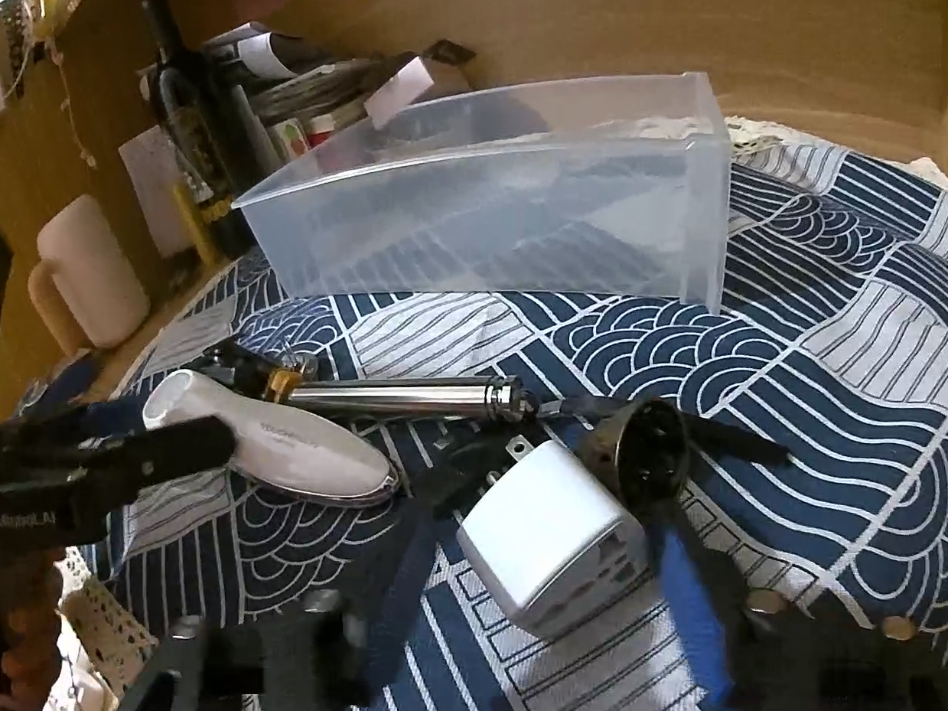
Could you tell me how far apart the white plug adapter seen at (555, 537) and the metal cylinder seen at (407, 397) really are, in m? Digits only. 0.089
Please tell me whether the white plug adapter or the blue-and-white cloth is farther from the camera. blue-and-white cloth
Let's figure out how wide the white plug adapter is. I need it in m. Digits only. 0.036
